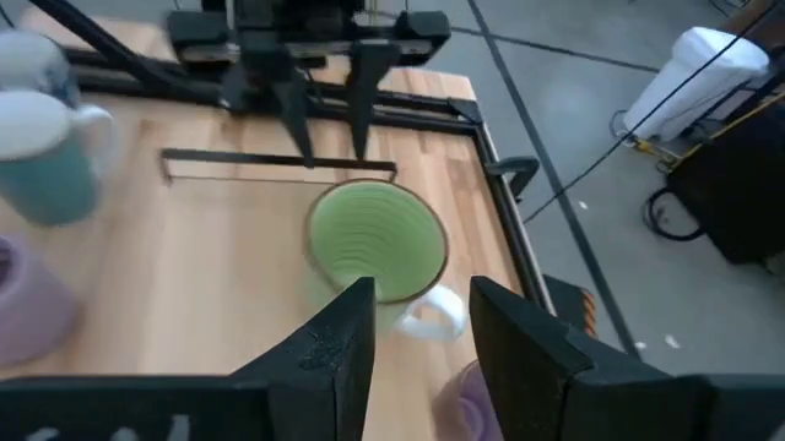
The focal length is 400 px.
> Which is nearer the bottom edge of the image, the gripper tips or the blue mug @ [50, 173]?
the gripper tips
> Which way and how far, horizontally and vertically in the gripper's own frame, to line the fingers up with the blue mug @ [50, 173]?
left: 33.7 cm; down: 3.3 cm
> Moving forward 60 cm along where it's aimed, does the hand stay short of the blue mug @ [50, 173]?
no
